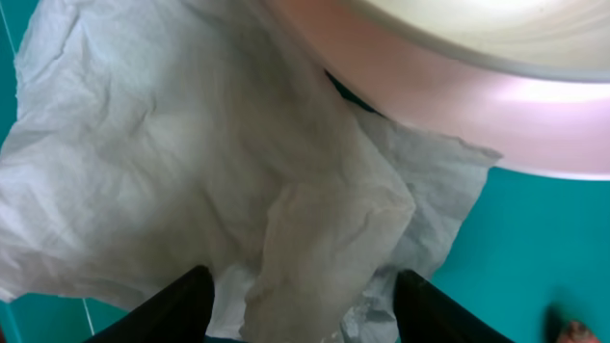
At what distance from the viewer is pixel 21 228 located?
0.261 ft

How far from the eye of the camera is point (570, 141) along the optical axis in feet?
0.25

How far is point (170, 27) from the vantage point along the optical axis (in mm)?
80

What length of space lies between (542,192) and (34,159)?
14.1 centimetres

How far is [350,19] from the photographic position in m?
0.08

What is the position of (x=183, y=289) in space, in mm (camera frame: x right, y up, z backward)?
(-30, -29, -76)

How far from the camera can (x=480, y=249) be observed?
0.324 feet

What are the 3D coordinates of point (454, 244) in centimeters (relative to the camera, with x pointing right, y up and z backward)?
(4.7, -2.3, -9.8)

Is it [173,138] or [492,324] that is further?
[492,324]

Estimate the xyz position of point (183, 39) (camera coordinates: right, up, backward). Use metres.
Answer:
(-0.031, 0.034, -0.080)

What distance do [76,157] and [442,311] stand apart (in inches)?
3.82

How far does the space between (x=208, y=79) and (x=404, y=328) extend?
0.286 feet

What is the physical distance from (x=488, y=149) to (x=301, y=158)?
4.5 centimetres

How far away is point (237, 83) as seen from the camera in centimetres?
8.2

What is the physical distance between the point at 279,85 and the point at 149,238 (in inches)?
2.15

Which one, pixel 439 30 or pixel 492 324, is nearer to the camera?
pixel 439 30

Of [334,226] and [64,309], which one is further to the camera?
[64,309]

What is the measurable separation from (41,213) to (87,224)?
0.036ft

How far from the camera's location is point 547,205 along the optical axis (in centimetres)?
9.4

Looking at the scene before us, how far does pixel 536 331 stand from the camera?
106 millimetres

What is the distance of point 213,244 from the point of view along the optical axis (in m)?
0.09
